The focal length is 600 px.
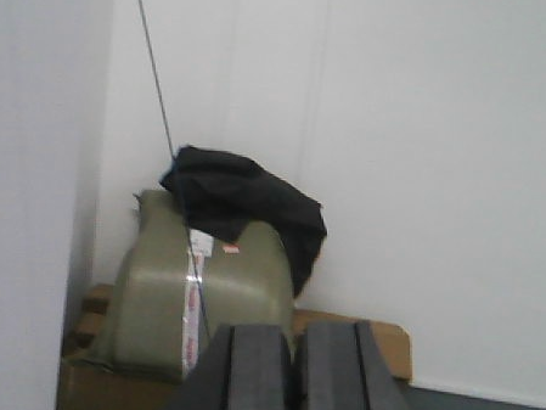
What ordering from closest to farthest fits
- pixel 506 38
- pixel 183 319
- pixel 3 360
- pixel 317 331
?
pixel 317 331 → pixel 3 360 → pixel 183 319 → pixel 506 38

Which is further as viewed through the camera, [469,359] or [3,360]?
[469,359]

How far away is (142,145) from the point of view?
231.3cm

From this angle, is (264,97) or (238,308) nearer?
(238,308)

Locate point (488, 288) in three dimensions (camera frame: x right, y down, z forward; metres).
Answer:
(0.816, 0.319, 2.253)

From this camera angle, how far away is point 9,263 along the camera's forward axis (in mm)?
1107

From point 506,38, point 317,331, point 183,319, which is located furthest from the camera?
point 506,38

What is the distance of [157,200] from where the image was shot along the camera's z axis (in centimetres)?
211.7

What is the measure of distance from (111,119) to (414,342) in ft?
4.723

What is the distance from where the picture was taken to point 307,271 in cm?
211.6

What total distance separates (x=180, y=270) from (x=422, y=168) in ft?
3.229

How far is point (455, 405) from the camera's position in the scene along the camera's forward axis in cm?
231.1

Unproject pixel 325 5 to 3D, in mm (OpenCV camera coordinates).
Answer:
(190, -723, 2181)

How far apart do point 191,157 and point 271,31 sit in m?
0.580

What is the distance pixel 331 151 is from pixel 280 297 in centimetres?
64.3

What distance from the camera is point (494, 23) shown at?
2140 millimetres

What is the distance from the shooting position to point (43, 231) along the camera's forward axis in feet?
4.067

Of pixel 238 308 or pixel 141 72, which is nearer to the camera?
pixel 238 308

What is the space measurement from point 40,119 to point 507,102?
65.05 inches

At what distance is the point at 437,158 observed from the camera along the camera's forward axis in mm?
2210

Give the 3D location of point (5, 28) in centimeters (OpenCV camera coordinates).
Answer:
(-42.9, -28.3, 98.9)

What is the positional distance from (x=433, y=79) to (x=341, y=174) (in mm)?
480

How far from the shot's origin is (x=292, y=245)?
2.053m
